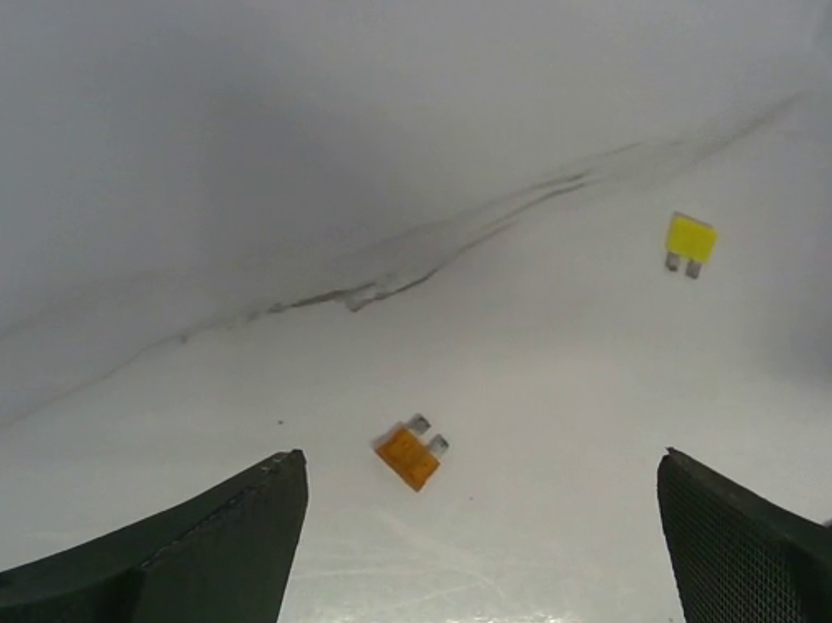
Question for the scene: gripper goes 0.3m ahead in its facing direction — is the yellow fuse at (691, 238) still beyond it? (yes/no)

No

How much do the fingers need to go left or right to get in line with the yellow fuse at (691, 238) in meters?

Right: 0.085m

